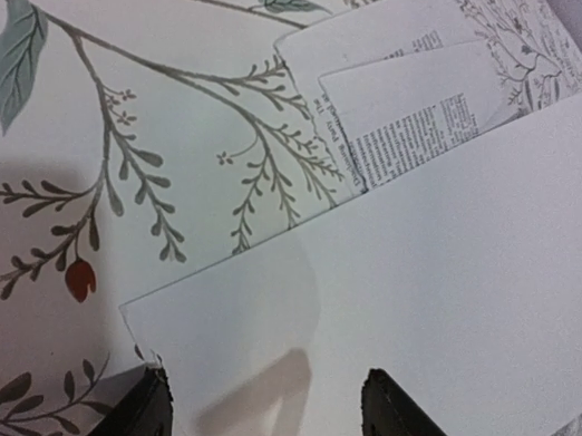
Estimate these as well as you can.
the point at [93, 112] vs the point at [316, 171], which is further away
The point at [316, 171].
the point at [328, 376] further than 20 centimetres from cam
Nope.
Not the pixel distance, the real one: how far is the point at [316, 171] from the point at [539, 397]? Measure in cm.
22.3 centimetres.
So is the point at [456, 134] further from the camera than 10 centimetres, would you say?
Yep.
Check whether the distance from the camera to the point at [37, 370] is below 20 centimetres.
Yep.
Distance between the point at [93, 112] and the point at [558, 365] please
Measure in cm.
29.5 centimetres.
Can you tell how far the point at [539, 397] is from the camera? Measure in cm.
20.0 centimetres.
